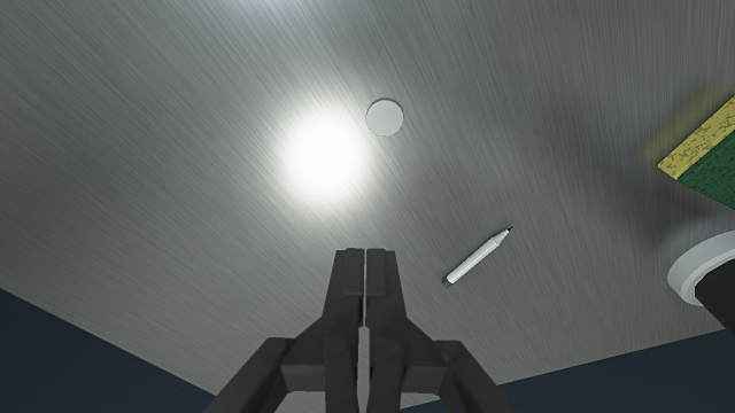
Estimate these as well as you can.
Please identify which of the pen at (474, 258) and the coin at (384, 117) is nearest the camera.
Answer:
coin
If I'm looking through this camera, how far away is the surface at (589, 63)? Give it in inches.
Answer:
7.9
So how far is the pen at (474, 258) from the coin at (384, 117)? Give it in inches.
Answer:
6.2
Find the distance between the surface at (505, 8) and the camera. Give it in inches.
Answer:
7.2
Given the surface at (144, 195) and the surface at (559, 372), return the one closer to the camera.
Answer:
surface at (144, 195)
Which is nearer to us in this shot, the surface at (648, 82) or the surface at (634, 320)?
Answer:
surface at (648, 82)
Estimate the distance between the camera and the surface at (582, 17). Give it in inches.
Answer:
7.3
